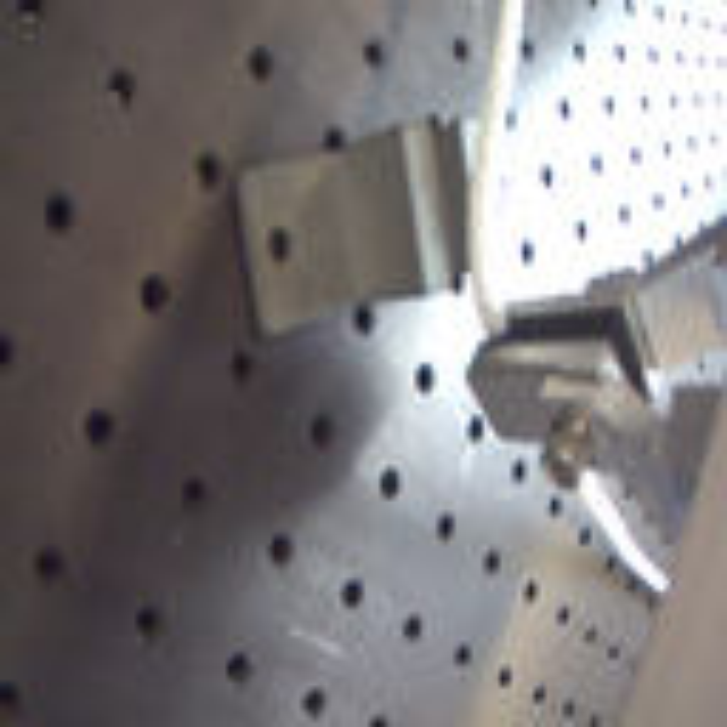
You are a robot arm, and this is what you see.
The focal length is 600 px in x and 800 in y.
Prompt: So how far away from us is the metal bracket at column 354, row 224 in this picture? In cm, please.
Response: ~14.8 cm

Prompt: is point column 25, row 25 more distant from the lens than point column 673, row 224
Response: No

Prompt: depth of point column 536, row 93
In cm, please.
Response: ~20.1 cm

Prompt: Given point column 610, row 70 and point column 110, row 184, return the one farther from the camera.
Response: Point column 610, row 70

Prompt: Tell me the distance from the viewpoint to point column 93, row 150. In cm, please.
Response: ~11.5 cm

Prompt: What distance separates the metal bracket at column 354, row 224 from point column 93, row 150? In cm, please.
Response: ~6.5 cm

